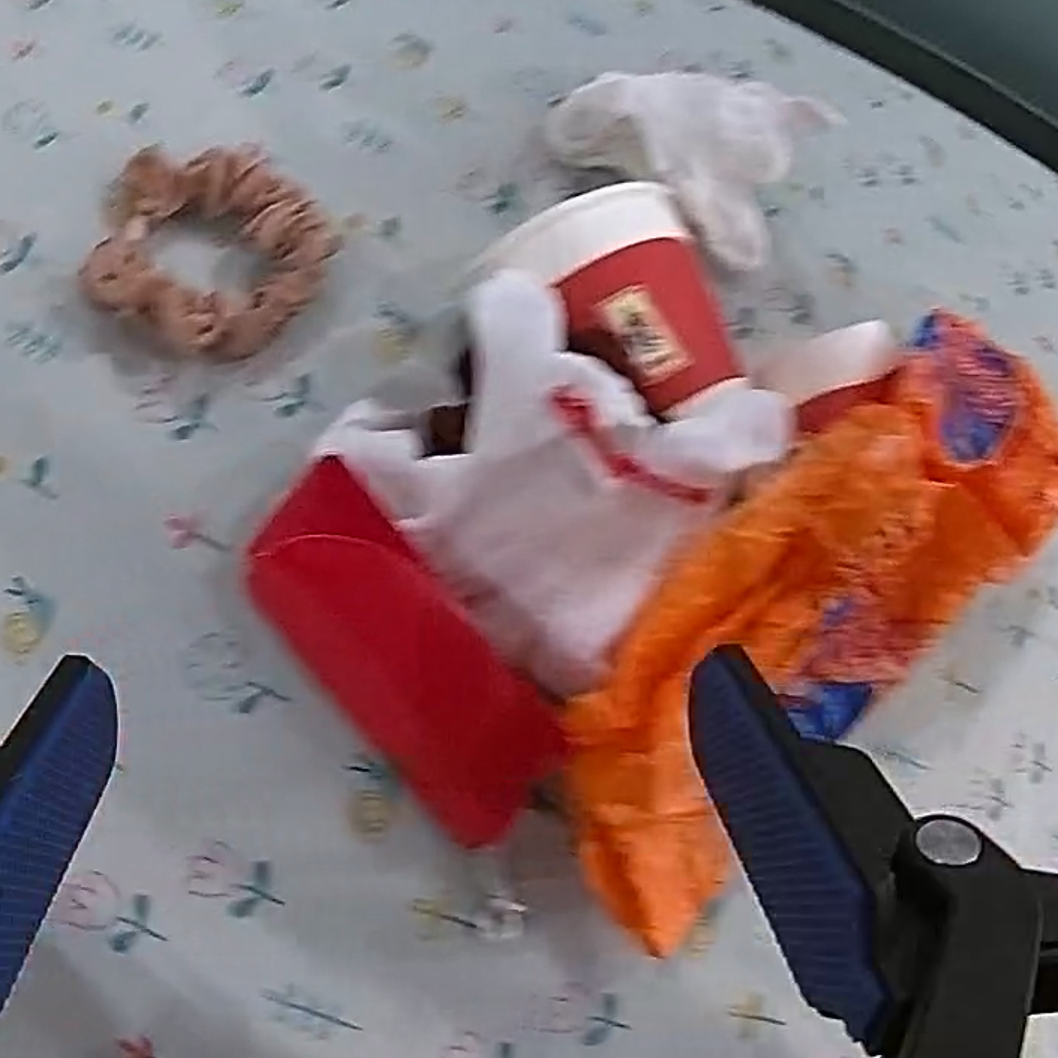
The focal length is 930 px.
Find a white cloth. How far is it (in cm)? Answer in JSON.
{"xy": [712, 137], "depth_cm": 30.4}
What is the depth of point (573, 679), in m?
0.210
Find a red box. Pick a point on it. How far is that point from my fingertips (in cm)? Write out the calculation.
Where the fingertips would meet: at (394, 652), depth ≈ 13.1 cm
Red box: at (346, 589), depth ≈ 21.1 cm
Forward = object depth - fingertip depth = 21.1 - 13.1 = 8.0 cm
Right of the fingertips ≈ -1.1 cm
Down from the fingertips ≈ 0.6 cm
Total distance = √(forward² + right² + down²) = √(8.0² + (-1.1)² + 0.6²) = 8.1 cm
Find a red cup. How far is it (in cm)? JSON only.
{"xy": [621, 258], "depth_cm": 26.2}
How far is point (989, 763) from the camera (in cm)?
25.3
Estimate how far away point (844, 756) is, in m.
0.088
